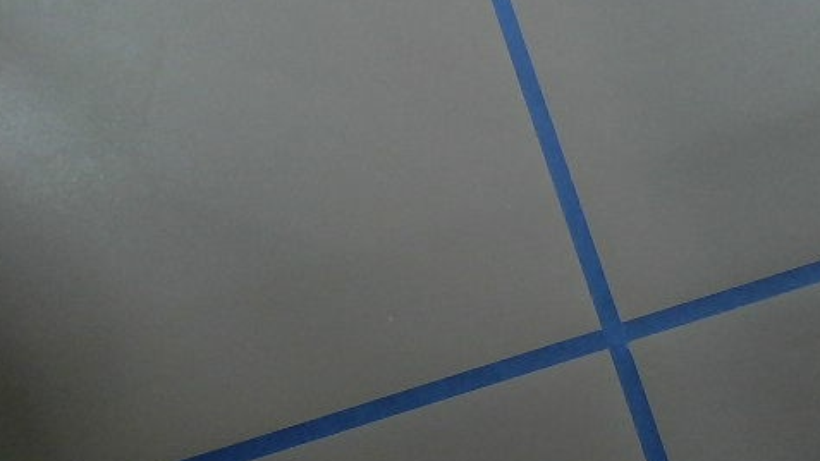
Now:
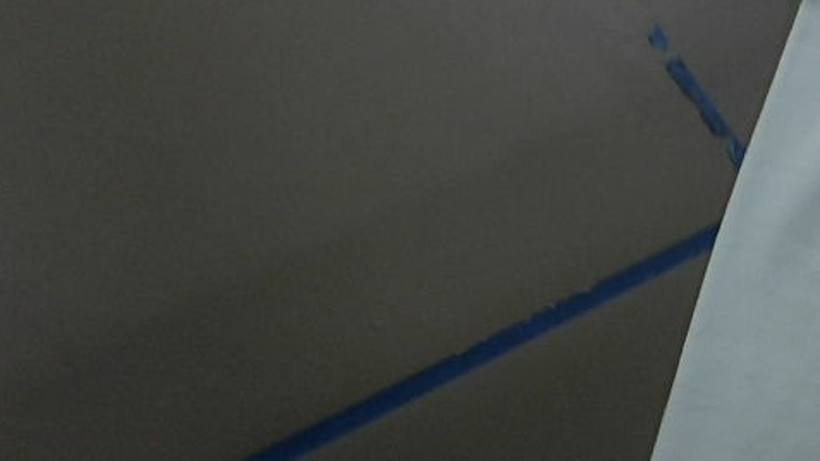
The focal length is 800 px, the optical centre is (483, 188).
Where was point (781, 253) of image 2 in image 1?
out of view
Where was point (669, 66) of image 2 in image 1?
out of view
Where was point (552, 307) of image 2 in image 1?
out of view
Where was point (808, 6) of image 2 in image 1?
out of view
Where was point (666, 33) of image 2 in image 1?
out of view
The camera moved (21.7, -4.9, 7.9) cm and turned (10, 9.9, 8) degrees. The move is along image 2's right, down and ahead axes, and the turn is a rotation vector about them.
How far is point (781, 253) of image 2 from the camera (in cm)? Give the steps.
Match in image 1: out of view, so can't triangulate
Depth ≈ 38.9 cm
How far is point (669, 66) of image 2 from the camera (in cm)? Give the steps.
Match in image 1: out of view, so can't triangulate
Depth ≈ 43.0 cm
